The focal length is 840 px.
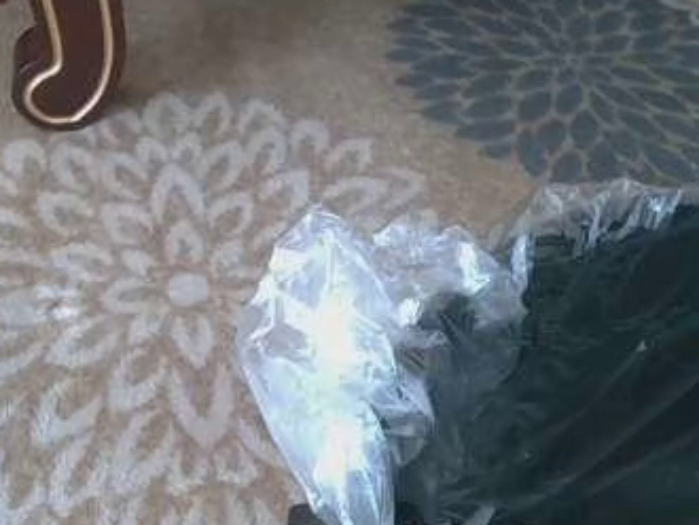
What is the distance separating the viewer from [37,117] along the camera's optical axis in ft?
2.284

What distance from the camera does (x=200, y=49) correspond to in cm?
80.4

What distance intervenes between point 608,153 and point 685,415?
1.870ft

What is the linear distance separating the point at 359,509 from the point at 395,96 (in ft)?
2.145

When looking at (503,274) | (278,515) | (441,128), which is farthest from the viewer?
(441,128)

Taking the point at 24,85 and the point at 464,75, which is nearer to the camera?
the point at 24,85

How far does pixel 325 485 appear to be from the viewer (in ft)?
0.581

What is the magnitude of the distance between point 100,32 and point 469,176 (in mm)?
324

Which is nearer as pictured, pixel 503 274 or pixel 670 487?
pixel 503 274

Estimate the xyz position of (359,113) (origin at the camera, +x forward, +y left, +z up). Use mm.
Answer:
(772, -8, 134)

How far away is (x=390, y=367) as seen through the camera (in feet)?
0.611

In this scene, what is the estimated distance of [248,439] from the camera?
0.539 metres

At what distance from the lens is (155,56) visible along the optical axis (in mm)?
789

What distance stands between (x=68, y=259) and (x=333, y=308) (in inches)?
18.54

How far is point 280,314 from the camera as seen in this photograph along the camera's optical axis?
0.199 m

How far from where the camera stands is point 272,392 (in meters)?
0.194

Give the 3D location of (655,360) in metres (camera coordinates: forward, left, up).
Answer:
(0.237, -0.086, -0.028)

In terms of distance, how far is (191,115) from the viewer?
0.742 meters

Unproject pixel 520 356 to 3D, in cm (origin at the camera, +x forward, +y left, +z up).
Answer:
(22.0, -4.5, -2.5)

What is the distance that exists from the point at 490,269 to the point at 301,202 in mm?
490

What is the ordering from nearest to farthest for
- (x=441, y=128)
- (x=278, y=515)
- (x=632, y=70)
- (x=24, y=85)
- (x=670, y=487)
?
1. (x=670, y=487)
2. (x=278, y=515)
3. (x=24, y=85)
4. (x=441, y=128)
5. (x=632, y=70)

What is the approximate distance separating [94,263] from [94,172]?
0.322ft

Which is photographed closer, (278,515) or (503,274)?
(503,274)
